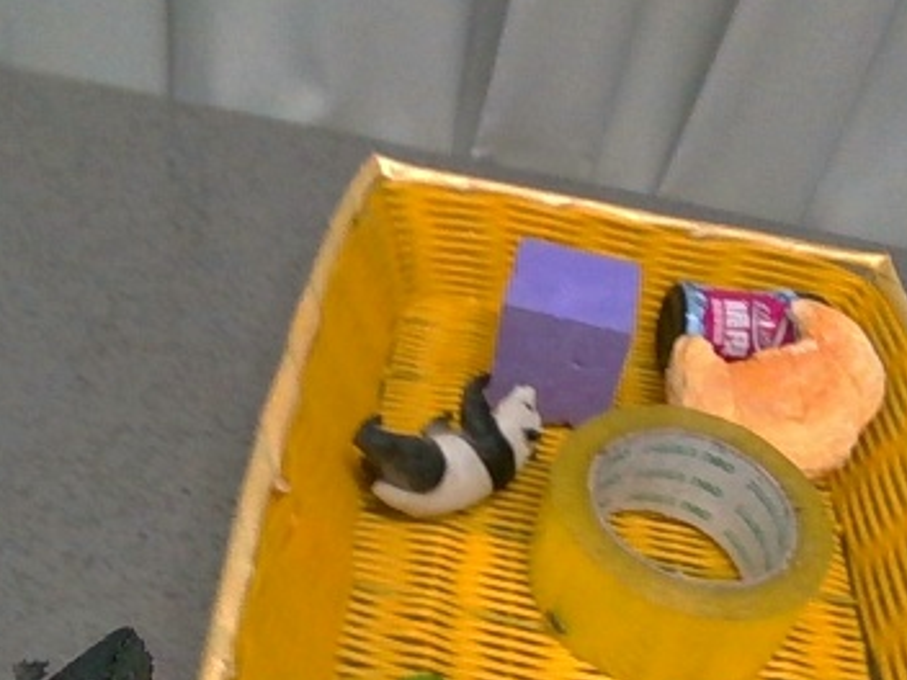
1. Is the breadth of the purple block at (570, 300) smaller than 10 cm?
Yep.
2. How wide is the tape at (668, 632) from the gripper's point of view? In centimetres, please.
10.0 cm.
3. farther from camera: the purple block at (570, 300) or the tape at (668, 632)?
The purple block.
